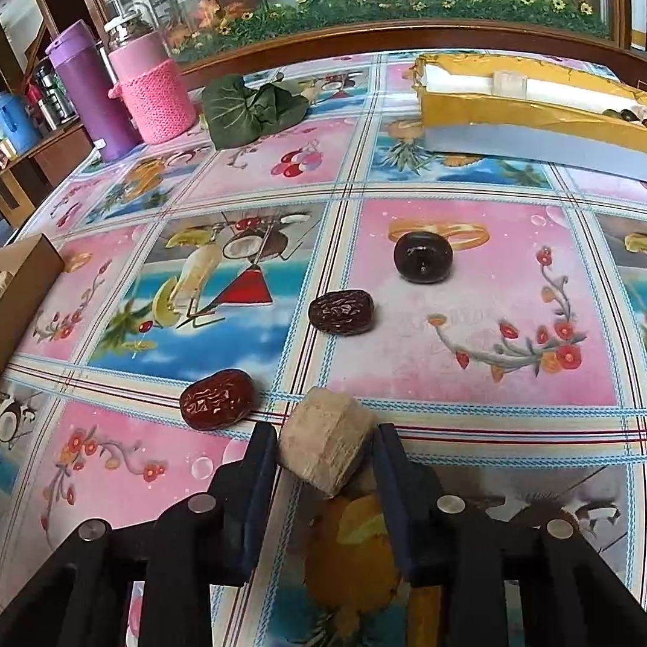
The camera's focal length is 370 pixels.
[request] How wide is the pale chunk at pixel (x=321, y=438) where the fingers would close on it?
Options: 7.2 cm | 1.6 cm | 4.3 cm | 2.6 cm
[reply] 2.6 cm
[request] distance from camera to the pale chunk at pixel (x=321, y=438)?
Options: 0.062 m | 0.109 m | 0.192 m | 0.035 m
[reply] 0.109 m
